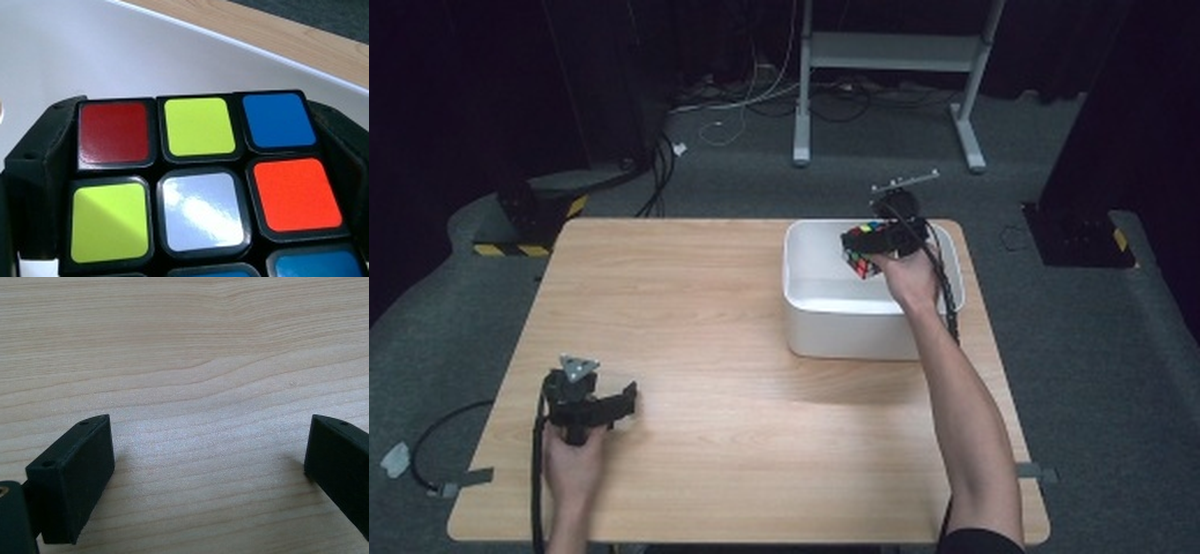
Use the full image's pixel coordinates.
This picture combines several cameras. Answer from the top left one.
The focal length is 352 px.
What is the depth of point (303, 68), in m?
0.115
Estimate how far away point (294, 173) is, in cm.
8.1
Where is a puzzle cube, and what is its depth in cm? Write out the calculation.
Location: (199, 190)
Opposite edges: (68, 199), (334, 196)
Span in pixels = √((334 - 68)² + (199 - 196)²) = 266 px
Actual span ≈ 5.9 cm
Distance = focal length · actual span / span in pixels = 352 · 5.9 / 266 = 7.8 cm
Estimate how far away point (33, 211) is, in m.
0.072
